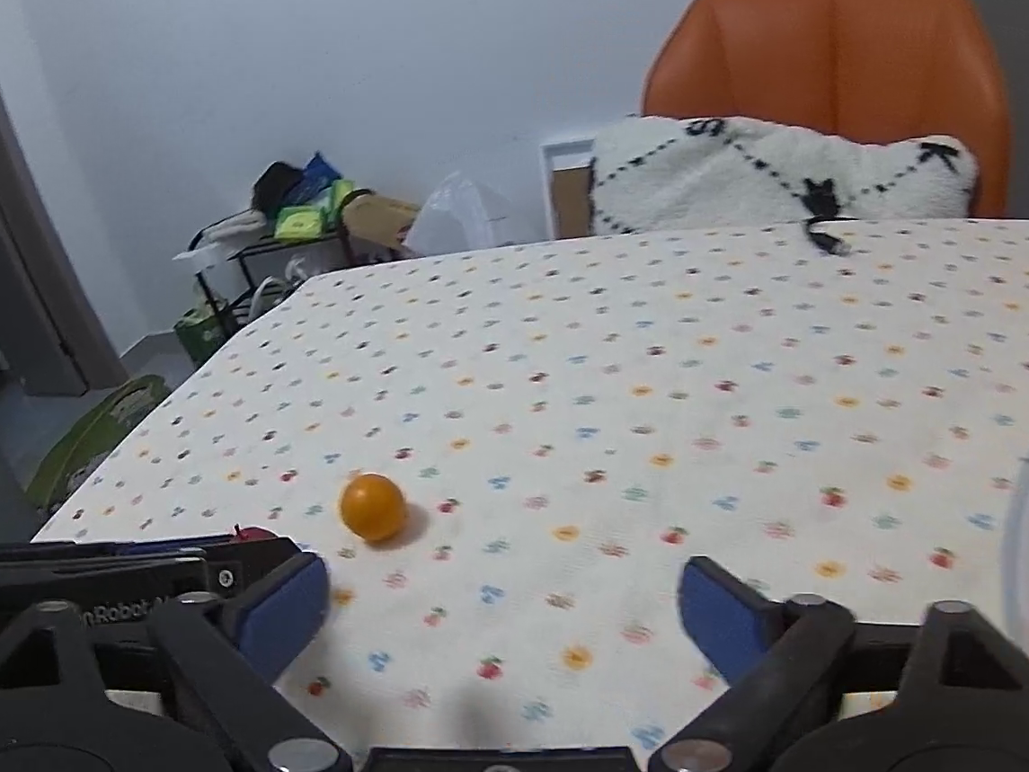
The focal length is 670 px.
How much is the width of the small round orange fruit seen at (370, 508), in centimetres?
2.7cm
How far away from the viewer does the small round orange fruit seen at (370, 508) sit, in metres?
0.243m
